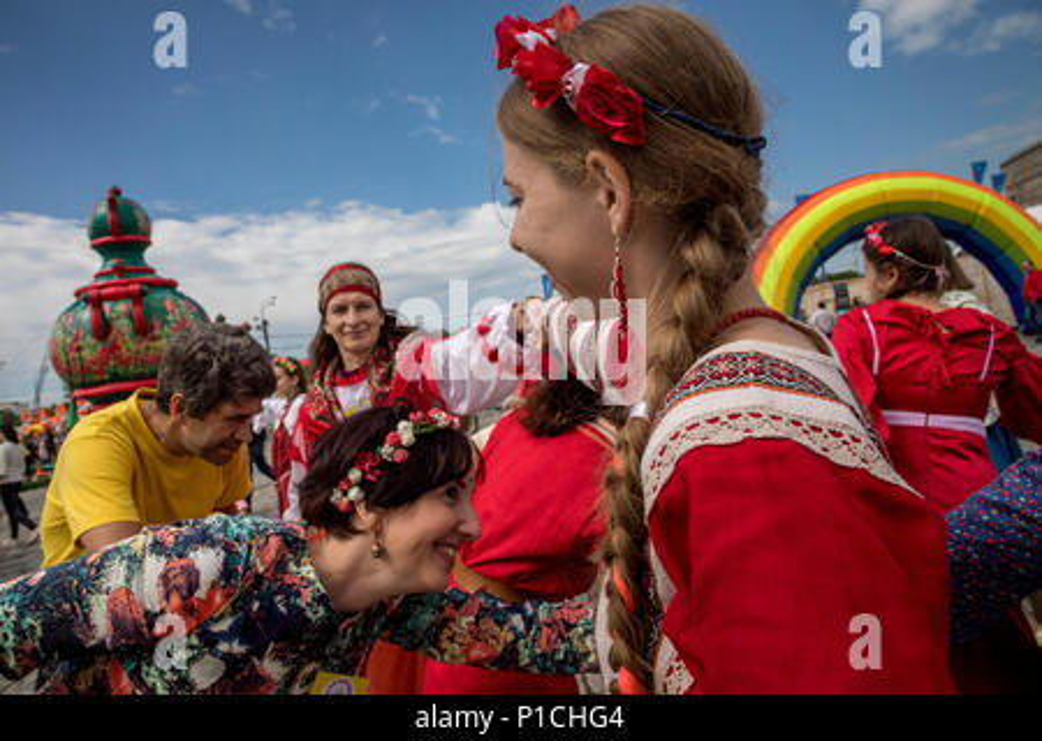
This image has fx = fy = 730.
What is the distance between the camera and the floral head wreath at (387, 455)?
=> About 33 inches
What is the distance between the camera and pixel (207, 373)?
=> About 44 inches
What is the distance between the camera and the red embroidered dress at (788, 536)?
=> About 15 inches
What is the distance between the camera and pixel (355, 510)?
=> About 32 inches
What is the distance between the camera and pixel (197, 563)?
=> About 28 inches
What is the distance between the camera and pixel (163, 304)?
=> About 49 inches
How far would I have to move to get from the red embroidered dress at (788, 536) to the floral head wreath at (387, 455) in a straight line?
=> About 21 inches
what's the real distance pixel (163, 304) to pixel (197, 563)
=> About 27 inches
